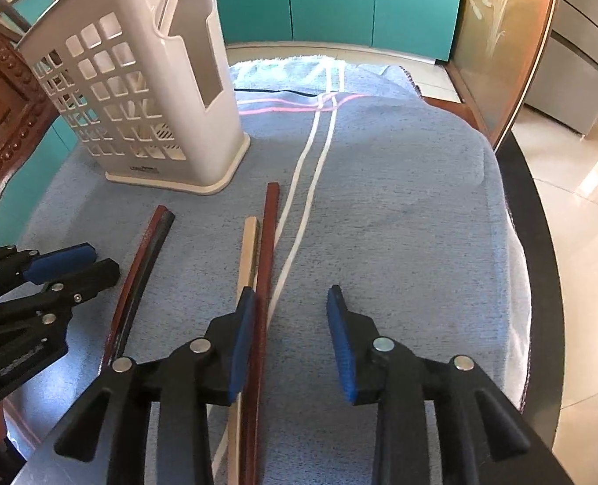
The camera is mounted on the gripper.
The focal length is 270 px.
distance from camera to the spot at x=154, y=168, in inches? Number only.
6.6
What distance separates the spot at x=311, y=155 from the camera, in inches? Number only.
7.0
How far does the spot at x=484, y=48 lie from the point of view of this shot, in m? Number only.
0.660
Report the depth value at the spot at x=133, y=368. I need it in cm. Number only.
6.3
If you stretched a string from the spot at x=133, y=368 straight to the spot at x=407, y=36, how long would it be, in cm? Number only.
153.7
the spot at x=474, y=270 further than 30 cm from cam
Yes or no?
No
